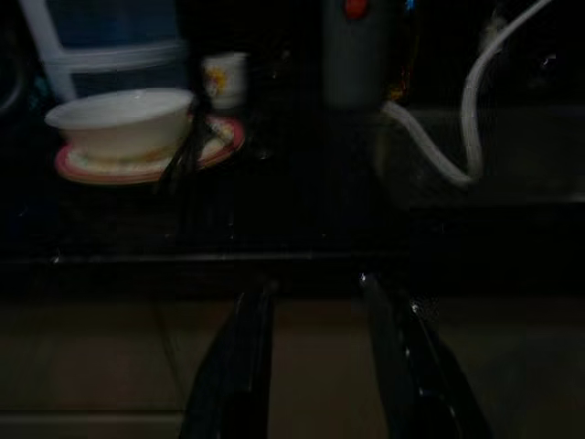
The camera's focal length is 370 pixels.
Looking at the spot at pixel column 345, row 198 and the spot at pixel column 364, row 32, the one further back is the spot at pixel column 364, row 32.
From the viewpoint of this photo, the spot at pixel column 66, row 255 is 11.1 inches away.
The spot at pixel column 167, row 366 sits 14.6 inches from the camera.
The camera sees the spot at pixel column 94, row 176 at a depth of 14.2 inches.
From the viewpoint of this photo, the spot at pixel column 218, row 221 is 12.6 inches away.
